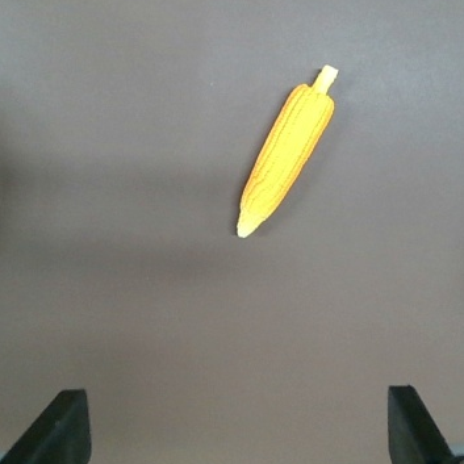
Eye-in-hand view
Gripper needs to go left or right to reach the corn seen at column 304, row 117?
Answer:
Right
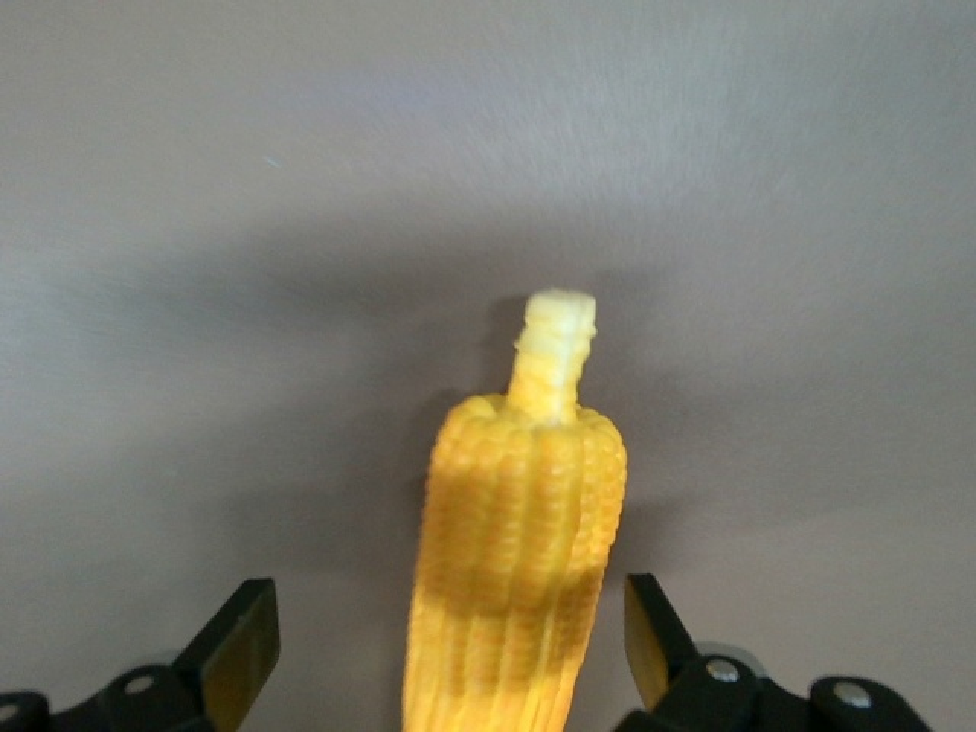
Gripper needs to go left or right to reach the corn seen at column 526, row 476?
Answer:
Right
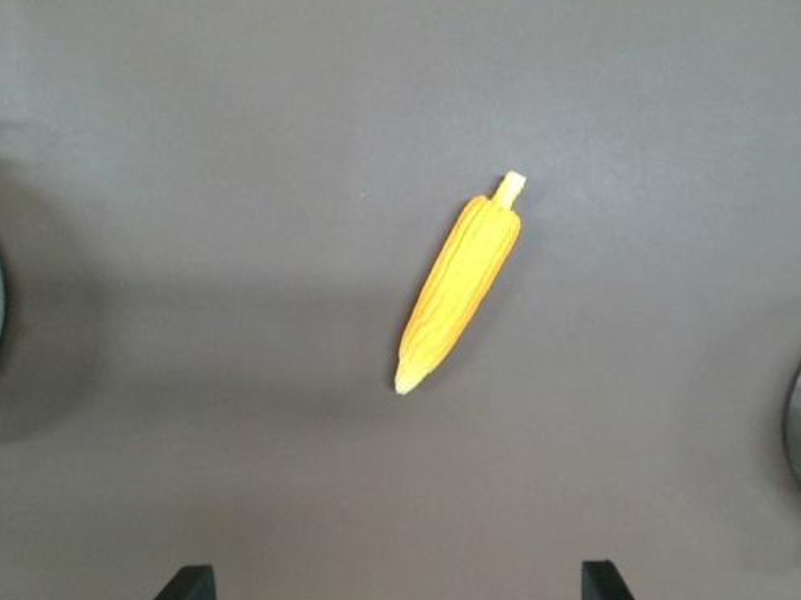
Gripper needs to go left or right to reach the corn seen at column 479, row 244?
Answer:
Right
